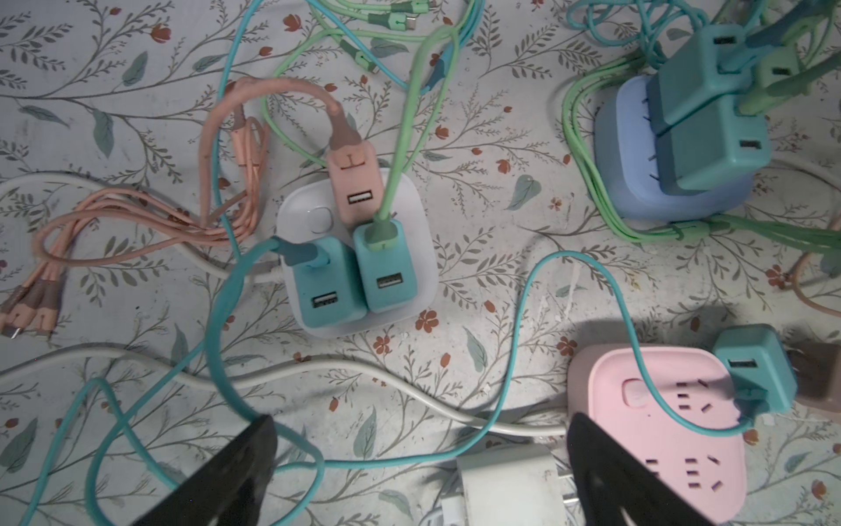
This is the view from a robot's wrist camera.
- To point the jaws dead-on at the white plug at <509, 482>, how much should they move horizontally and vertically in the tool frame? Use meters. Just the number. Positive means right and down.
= [0.054, 0.101]
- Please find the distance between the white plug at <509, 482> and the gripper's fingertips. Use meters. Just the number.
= 0.122
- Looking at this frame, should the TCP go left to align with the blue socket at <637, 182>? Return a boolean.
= False
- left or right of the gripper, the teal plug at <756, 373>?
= right
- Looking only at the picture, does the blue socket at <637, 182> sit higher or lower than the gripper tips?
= Higher
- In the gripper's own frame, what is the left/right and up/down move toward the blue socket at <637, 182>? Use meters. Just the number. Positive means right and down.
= [0.155, -0.042]
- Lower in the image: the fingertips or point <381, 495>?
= Point <381, 495>
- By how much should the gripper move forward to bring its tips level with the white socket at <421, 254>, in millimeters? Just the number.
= 114
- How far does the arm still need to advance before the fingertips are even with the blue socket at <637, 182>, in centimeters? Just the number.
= 14.6
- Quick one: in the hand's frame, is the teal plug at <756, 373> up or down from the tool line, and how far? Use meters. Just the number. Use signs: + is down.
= 0.052
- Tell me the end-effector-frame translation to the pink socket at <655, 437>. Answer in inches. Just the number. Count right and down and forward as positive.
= [5.8, 3.3, 2.2]
